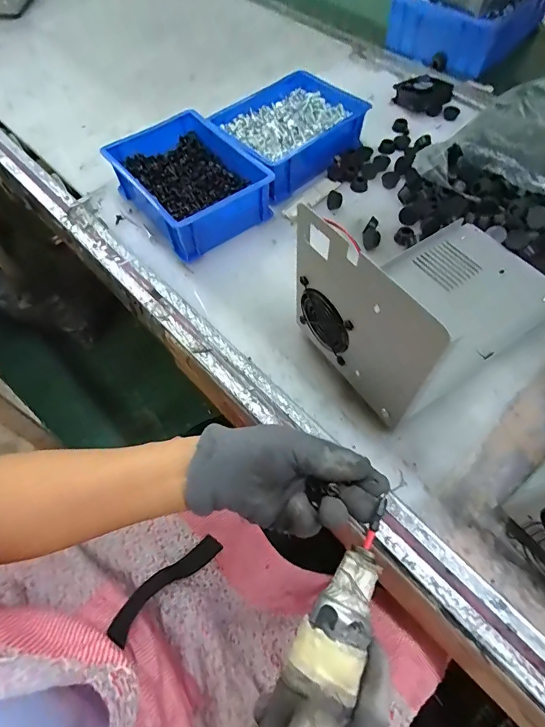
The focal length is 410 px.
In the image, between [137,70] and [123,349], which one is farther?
[123,349]

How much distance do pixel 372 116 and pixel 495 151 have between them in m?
0.258

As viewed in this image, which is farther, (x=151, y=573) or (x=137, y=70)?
(x=137, y=70)

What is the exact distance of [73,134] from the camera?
673 millimetres

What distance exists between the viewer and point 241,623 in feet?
1.452

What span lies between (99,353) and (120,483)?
3.873 ft

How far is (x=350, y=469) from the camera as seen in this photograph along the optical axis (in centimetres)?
30.8

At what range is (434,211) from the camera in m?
0.532

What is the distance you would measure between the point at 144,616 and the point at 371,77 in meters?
0.871

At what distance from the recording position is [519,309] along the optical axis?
1.491ft

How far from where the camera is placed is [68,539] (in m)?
0.314

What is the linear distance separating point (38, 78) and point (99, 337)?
771 millimetres

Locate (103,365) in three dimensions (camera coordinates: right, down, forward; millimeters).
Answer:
(-569, 7, 1382)

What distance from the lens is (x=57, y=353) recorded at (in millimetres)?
1378

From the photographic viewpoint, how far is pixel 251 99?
612 millimetres

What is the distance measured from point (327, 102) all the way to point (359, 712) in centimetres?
70.8

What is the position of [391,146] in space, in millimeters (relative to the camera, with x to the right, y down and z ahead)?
(182, -331, 626)

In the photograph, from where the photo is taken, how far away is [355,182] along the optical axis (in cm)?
57.4

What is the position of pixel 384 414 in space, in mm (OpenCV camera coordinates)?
(104, 47, 380)

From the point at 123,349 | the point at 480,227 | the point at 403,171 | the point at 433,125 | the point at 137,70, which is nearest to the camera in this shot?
the point at 480,227

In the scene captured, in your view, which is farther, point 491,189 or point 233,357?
point 491,189

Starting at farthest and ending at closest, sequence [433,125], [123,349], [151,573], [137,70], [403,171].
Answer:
[123,349], [137,70], [433,125], [403,171], [151,573]

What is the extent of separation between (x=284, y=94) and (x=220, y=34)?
370 millimetres
